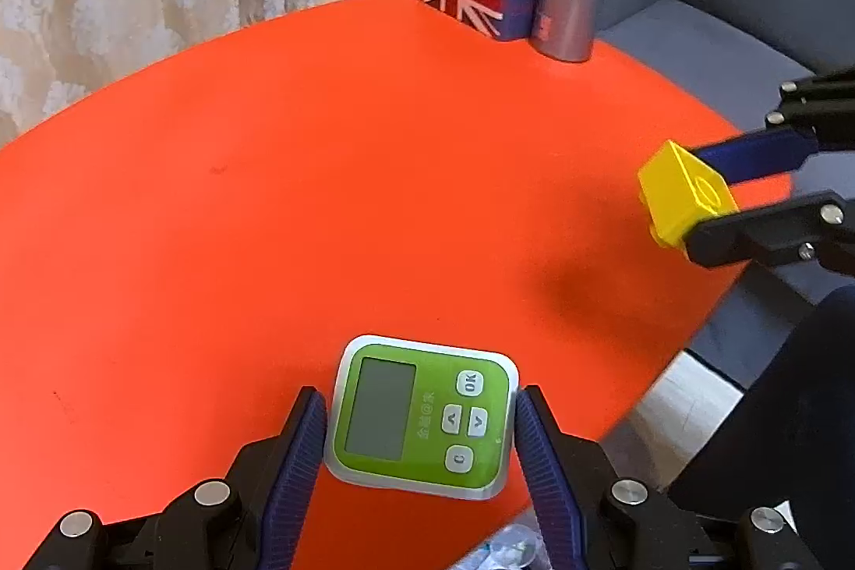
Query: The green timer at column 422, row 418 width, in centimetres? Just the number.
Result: 4.6
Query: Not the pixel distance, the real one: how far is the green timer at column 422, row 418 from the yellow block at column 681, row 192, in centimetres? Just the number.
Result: 10.5
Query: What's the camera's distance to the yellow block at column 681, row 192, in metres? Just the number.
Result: 0.134
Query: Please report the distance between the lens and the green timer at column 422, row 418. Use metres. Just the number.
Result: 0.119
